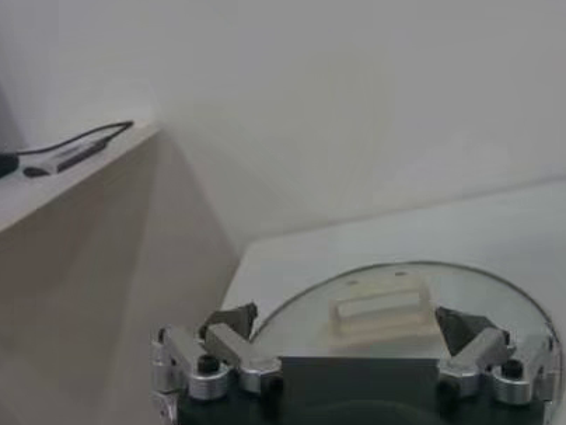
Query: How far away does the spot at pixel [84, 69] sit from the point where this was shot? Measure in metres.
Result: 0.641 metres
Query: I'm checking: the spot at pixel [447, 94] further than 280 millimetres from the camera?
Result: Yes
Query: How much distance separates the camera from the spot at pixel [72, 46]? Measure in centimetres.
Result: 63.2 centimetres
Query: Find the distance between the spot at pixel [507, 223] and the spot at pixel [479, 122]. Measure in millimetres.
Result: 143 millimetres
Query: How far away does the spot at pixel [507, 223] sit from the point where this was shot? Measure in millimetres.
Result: 540 millimetres
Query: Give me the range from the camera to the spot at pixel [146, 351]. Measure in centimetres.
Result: 80.6 centimetres
